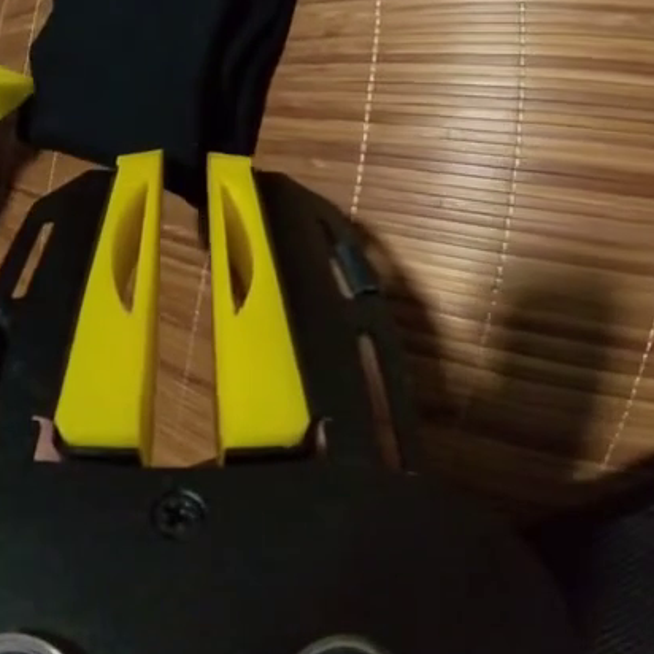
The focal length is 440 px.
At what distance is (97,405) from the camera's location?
63mm

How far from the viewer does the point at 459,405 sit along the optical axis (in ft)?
0.559

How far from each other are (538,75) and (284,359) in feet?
0.439

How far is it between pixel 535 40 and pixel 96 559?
0.595 ft

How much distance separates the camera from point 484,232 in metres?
0.155

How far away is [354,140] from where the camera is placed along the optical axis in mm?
165

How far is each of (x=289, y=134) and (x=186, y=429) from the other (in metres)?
0.154

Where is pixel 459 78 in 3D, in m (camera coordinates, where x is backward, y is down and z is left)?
(-0.145, -0.084, -0.053)

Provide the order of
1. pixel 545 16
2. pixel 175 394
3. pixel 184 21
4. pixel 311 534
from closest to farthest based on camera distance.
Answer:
pixel 311 534 → pixel 545 16 → pixel 184 21 → pixel 175 394

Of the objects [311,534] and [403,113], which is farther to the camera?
[403,113]

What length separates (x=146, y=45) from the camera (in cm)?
17.1

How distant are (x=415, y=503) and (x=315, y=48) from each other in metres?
0.171

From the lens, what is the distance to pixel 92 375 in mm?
66

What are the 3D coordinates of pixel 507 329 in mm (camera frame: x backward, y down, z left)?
(-159, 4, -64)

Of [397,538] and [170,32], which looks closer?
[397,538]

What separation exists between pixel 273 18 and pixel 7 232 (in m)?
0.261

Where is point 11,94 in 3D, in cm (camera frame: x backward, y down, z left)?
(-18.6, -12.8, 18.1)

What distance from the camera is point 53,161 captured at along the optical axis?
0.773 feet

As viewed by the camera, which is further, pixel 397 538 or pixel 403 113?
pixel 403 113

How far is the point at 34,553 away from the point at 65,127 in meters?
0.244

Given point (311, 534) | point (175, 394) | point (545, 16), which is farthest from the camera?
point (175, 394)

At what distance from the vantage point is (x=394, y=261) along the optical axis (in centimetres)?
16.9

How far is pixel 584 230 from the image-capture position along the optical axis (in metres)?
0.142
